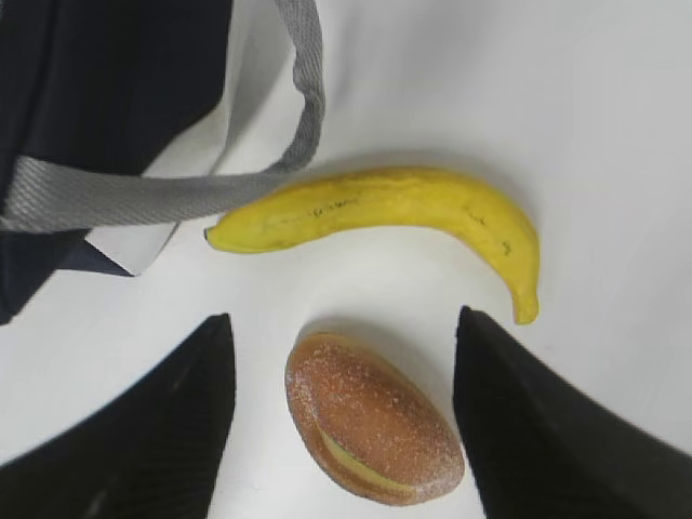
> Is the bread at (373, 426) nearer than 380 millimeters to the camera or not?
Yes.
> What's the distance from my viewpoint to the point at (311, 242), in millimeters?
~321 millimeters.
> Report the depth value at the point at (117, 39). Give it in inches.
~6.0 inches.
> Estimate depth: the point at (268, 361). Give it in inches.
~12.9 inches.
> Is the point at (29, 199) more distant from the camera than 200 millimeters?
No.
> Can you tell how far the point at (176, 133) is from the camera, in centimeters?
~20.1 centimeters.
